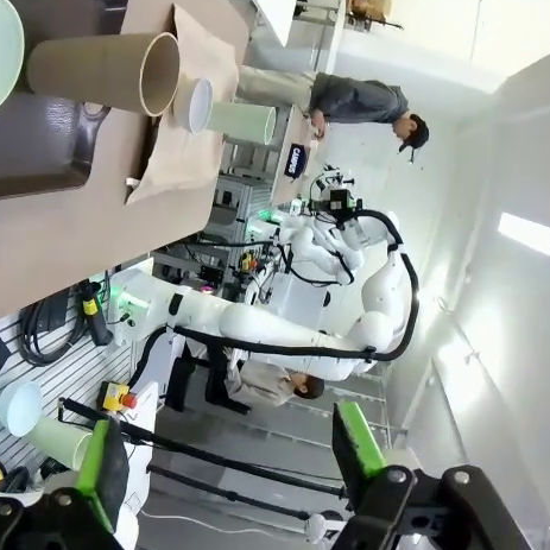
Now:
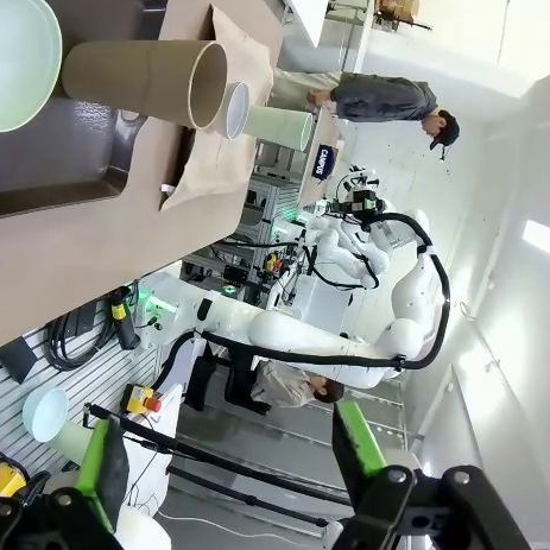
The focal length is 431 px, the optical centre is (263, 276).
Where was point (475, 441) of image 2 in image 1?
[458, 433]
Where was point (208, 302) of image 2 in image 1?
[179, 296]
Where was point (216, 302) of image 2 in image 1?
[187, 296]
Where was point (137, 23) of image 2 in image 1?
[98, 21]
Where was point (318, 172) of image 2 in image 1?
[291, 171]
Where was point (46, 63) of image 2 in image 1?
[10, 57]
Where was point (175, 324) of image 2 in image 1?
[147, 320]
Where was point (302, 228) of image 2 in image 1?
[276, 227]
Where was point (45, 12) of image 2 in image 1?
[8, 9]
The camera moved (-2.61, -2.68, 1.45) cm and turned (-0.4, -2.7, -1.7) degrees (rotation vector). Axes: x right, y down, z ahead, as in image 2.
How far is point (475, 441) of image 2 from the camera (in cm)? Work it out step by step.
Same point in image 1: (458, 433)
Lens distortion: too large to triangulate
Depth by eye ~ 303.6 cm
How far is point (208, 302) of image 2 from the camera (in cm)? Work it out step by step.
Same point in image 1: (179, 296)
Lens distortion: small
Corrected for the turn = (179, 296) rotated by (0.4, 2.7, 1.7) degrees = (199, 291)
Parallax in y = 291 - 302 = -11 px
Pixels from centre = 291 - 276 = 15 px
Depth = (focal length * move down - pixels from centre * move ahead) / parallax = (431 * (-2.68) - 15 * 1.45) / (-11) = (-1155.08 - 21.75) / (-11) = -1176.83 / (-11) = 107.0 cm
